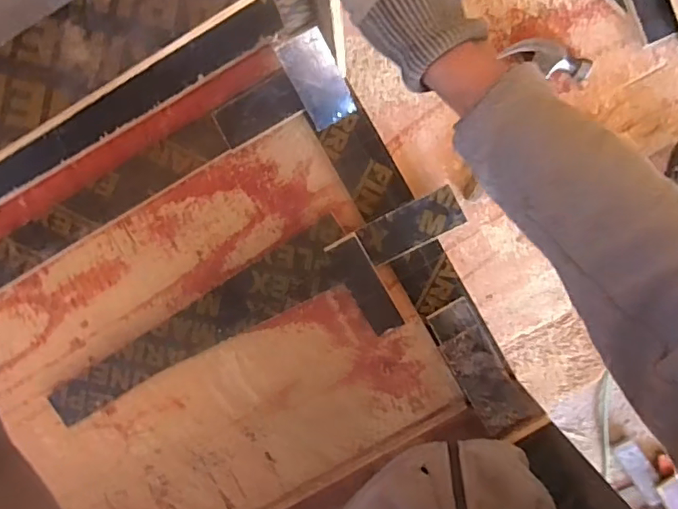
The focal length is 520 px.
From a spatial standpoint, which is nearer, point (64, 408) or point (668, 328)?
point (668, 328)

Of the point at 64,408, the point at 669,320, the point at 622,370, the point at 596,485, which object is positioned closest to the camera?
the point at 669,320

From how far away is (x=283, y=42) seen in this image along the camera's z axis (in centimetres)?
61.5

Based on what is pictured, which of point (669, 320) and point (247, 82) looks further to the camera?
point (247, 82)

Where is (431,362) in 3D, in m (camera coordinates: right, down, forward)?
(0.140, 0.164, 0.793)

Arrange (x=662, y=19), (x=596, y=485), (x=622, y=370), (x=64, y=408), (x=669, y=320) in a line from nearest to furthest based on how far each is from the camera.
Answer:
1. (x=669, y=320)
2. (x=622, y=370)
3. (x=596, y=485)
4. (x=662, y=19)
5. (x=64, y=408)

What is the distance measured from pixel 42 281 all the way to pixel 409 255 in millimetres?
545

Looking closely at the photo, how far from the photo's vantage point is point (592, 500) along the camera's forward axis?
18.69 inches

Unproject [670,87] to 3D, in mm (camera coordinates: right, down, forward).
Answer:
(474, -239, 745)

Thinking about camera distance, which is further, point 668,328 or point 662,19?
point 662,19

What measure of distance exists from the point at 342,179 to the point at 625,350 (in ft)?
1.575

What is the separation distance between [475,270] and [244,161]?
37.9 cm

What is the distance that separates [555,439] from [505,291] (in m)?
0.243

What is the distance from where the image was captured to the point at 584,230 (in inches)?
12.83

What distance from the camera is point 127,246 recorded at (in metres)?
0.787

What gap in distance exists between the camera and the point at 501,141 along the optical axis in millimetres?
332

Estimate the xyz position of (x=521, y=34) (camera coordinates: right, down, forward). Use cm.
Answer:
(26.1, -31.5, 74.7)

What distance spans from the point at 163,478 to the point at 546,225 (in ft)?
2.379

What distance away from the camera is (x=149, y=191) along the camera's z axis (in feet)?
2.534

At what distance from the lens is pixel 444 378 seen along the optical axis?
2.609ft

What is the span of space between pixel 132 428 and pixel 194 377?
0.417ft

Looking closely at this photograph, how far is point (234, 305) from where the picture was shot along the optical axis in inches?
30.34

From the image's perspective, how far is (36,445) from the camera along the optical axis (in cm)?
81.0
